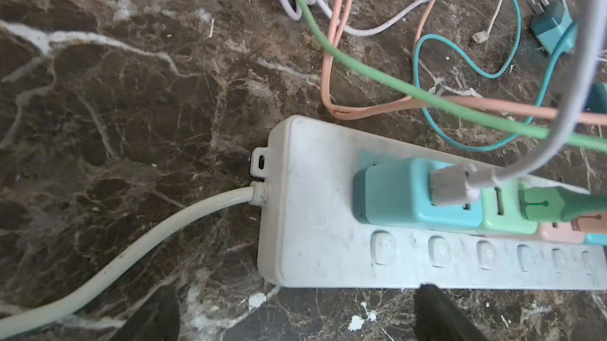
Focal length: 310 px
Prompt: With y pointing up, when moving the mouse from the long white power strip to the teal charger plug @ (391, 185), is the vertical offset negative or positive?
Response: Positive

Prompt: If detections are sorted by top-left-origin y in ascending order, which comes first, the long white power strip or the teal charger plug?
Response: The teal charger plug

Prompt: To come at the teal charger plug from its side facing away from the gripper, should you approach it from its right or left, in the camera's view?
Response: Right

